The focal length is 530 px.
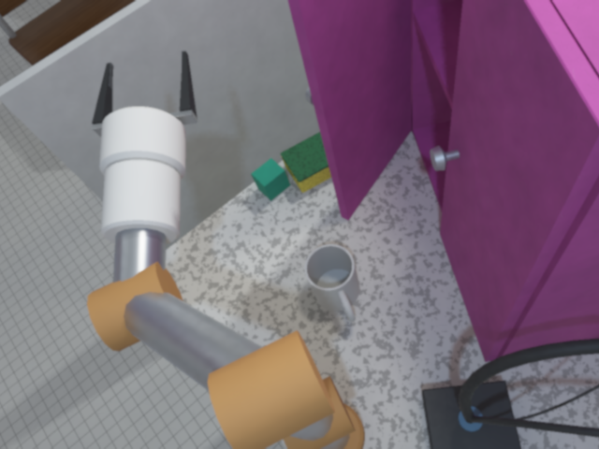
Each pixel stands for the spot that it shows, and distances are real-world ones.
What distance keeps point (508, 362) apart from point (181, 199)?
0.948 metres

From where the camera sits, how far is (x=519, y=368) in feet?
2.281

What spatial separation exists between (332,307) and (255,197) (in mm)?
250

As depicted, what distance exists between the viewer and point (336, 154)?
0.698 m

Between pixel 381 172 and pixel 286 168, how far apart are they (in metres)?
0.164

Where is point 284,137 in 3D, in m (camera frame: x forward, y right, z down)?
(1.368, -0.040, -0.224)

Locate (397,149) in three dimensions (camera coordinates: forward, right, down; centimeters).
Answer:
(89.0, 16.7, -12.9)

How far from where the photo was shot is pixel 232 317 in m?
0.811

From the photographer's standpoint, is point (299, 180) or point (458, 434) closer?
point (458, 434)

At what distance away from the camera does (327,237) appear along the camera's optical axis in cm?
84.5

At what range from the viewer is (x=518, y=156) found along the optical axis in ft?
1.286

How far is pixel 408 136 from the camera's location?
2.980 feet

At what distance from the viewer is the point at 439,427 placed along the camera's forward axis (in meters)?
0.646

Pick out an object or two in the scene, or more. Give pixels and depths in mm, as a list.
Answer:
- mug (331,274): 809 mm
- block (270,179): 861 mm

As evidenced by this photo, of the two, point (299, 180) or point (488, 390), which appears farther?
point (299, 180)

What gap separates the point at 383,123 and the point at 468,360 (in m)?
0.364

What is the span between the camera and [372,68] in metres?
0.672
